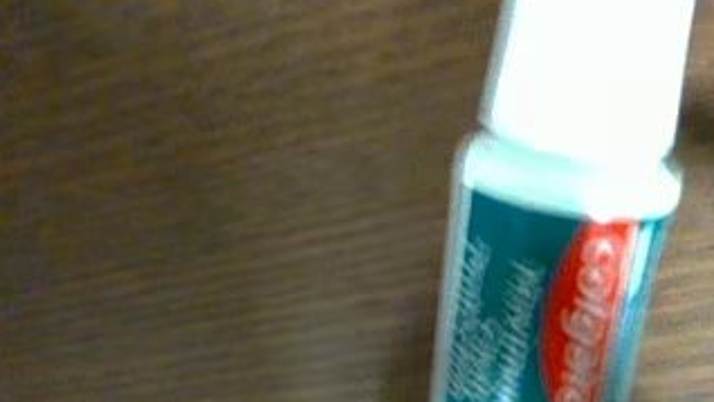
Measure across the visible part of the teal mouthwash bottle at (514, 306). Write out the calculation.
Actual size ≈ 2.1 cm
Edge pixels: (442, 298), (643, 323)
Size in the image = √((643 − 442)² + (323 − 298)²) = 203 px
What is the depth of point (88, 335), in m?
0.110
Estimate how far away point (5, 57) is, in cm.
9.8
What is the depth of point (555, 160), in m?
0.067
